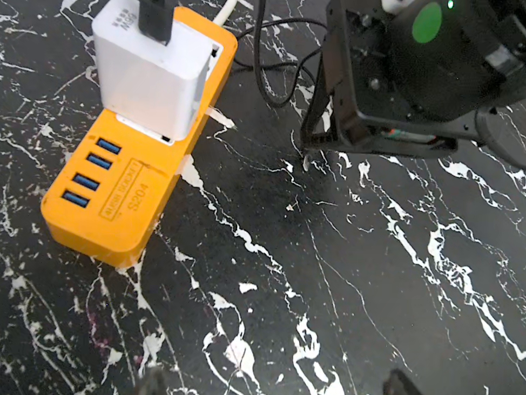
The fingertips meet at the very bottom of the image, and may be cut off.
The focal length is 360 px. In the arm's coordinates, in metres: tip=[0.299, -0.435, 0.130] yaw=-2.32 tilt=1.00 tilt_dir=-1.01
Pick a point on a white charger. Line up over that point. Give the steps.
White charger: pixel (151, 66)
Going straight down, the gripper lands at: (197, 389)
Offset right in the picture ≈ -0.048 m
Offset up in the picture ≈ 0.121 m
Picture right, in the arm's axes = (cos(yaw), sin(yaw)) = (cos(-2.32), sin(-2.32)) = (-0.681, -0.732)
Picture up, in the arm's axes = (-sin(yaw), cos(yaw)) = (0.732, -0.681)
Move = offset right × picture right + offset up × picture up = -0.048 × (-0.681, -0.732) + 0.121 × (0.732, -0.681) = (0.121, -0.047) m
Target = tip + move = (0.299, -0.435) + (0.121, -0.047) = (0.420, -0.482) m
Distance to move = √(0.121² + (-0.047)²) = 0.130 m
Already lined up (within 0.02 m)? 0.130 ≥ 0.02, so no
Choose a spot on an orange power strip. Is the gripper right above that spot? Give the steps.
Orange power strip: pixel (128, 173)
Going straight down, the gripper lands at: (197, 389)
Offset right in the picture ≈ -0.052 m
Offset up in the picture ≈ 0.094 m
Picture right, in the arm's axes = (cos(yaw), sin(yaw)) = (cos(-2.32), sin(-2.32)) = (-0.681, -0.732)
Picture up, in the arm's axes = (-sin(yaw), cos(yaw)) = (0.732, -0.681)
Move = offset right × picture right + offset up × picture up = -0.052 × (-0.681, -0.732) + 0.094 × (0.732, -0.681) = (0.104, -0.026) m
Target = tip + move = (0.299, -0.435) + (0.104, -0.026) = (0.403, -0.461) m
Distance to move = √(0.104² + (-0.026)²) = 0.107 m
Lined up (within 0.02 m)? 0.107 ≥ 0.02, so no
